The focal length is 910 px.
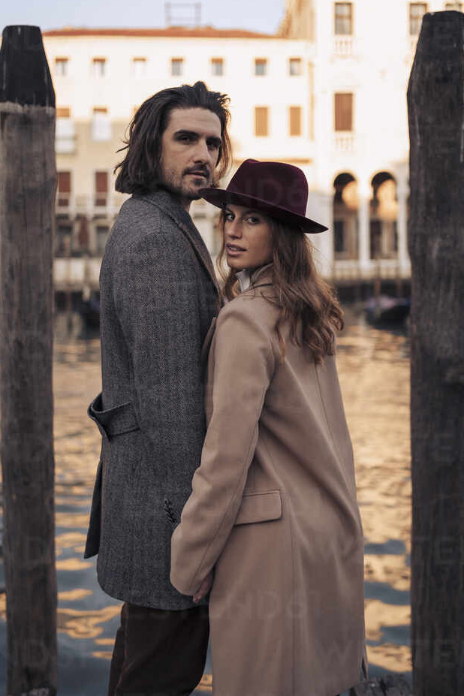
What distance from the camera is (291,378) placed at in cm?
182

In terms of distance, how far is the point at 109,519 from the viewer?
2.03 metres

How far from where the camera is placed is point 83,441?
940 centimetres

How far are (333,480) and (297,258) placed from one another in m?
0.47

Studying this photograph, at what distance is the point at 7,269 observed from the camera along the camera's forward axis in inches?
118

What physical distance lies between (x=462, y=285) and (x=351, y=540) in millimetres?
1043

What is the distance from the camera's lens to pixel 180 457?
1878 millimetres

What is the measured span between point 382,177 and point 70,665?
3077 centimetres

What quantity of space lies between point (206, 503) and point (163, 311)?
0.40 metres

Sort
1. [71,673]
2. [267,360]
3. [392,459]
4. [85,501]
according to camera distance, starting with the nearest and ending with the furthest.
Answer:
[267,360] < [71,673] < [85,501] < [392,459]

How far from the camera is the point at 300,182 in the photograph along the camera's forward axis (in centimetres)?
195

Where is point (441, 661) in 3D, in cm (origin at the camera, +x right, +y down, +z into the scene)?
(66, 98, 285)

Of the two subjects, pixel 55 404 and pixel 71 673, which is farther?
pixel 55 404

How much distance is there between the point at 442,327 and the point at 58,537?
3.90m

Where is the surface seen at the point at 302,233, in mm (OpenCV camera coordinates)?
(150, -245, 1922)

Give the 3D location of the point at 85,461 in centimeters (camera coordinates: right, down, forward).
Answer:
(-134, 104, 837)

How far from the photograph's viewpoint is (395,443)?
30.4 feet

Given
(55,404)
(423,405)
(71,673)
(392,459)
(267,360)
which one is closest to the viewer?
(267,360)

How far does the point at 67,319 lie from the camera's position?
28352mm

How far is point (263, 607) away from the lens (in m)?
1.80

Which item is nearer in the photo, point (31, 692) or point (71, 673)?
point (31, 692)

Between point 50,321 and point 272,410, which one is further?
point 50,321

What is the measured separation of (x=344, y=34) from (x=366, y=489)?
27571 mm
